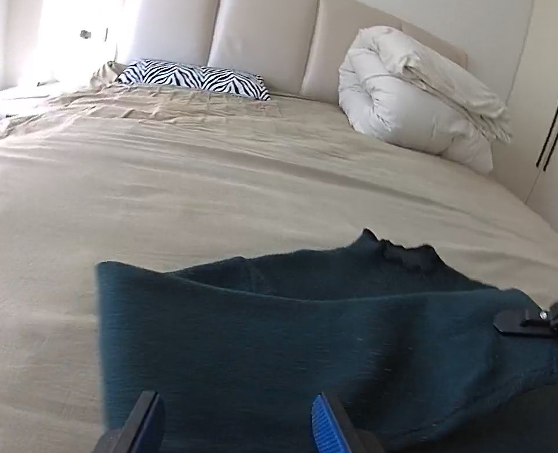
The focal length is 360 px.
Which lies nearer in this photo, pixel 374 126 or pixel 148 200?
pixel 148 200

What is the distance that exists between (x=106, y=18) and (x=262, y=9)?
0.778 m

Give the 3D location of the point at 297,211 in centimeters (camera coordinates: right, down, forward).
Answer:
(2.5, -2.0, 47.8)

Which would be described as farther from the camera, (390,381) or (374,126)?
(374,126)

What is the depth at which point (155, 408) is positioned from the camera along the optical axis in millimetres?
88

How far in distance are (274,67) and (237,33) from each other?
9.43 inches

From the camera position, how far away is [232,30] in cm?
149.5

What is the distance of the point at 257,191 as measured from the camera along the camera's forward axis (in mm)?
507

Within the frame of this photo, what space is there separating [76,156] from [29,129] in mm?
236

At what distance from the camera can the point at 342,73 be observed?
1588 millimetres

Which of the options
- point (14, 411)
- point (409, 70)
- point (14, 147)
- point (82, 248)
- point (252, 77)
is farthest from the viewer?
point (252, 77)

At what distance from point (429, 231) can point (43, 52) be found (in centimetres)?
200.8

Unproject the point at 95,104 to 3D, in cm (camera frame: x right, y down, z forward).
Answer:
(-48.0, -36.2, 84.5)

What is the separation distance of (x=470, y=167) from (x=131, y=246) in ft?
4.591

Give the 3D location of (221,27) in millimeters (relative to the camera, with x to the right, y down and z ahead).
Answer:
(-232, -964, 1483)

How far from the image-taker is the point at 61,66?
1.522m

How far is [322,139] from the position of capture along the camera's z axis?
39.11 inches

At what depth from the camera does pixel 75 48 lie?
150.3 cm

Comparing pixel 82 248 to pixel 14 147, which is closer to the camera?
pixel 82 248

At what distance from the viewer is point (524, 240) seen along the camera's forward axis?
29.52 inches

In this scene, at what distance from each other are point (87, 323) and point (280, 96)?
1507 mm

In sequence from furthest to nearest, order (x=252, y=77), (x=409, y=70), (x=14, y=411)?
(x=252, y=77) > (x=409, y=70) > (x=14, y=411)

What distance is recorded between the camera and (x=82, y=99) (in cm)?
89.7
